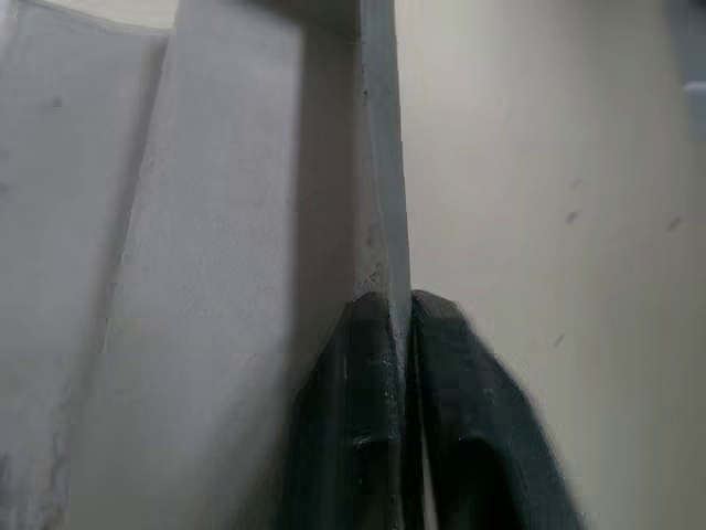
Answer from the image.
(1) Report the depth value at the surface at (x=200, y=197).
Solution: roughly 4.4 inches
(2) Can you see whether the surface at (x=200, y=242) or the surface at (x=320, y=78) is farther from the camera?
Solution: the surface at (x=320, y=78)
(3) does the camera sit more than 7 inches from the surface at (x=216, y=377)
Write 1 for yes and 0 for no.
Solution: 0
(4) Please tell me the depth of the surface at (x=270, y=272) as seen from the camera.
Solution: roughly 4.2 inches
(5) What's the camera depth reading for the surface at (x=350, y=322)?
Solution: roughly 2.9 inches
